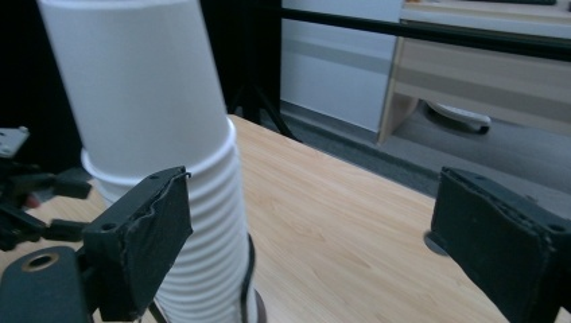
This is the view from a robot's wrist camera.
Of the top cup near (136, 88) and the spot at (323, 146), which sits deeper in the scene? The spot at (323, 146).
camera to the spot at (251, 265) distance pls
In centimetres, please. 24.9 cm.
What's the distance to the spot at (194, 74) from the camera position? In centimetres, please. 14.1 cm.
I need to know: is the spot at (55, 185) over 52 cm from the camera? Nope.
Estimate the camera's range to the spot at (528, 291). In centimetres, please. 6.2 cm.
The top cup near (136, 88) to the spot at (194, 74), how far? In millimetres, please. 27 mm.
